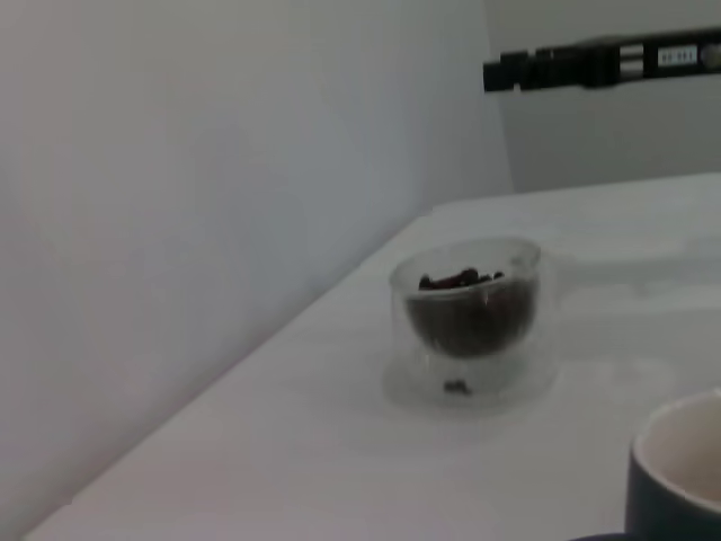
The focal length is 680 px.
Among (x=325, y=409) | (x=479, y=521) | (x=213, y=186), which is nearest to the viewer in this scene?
(x=479, y=521)

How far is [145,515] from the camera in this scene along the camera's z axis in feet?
1.33

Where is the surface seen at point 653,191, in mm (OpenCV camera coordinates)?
(331, -91, 762)

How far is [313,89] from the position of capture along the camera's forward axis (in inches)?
27.23

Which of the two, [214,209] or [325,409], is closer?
[325,409]

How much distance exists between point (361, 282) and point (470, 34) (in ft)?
1.74

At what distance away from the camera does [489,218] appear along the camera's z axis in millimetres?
808

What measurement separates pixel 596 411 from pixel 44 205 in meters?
0.36

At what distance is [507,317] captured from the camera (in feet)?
1.44

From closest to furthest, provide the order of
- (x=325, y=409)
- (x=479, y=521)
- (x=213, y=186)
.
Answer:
(x=479, y=521) → (x=325, y=409) → (x=213, y=186)

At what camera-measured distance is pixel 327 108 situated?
2.339 ft

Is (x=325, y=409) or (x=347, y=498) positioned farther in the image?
(x=325, y=409)

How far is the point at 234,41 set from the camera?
593 millimetres

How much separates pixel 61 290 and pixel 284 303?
241mm

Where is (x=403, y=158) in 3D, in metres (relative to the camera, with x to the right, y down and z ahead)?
(0.063, -0.144, 0.855)

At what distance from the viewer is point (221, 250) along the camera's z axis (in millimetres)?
573

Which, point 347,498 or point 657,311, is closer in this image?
point 347,498

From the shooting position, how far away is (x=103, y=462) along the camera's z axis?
0.47 meters

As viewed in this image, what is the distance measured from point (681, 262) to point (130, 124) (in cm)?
44.8

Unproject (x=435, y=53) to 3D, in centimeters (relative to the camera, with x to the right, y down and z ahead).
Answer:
(11.2, -29.9, 93.7)

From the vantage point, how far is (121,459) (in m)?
0.47

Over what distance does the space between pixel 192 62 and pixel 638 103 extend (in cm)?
71.5

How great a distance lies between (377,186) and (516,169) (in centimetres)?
40.0
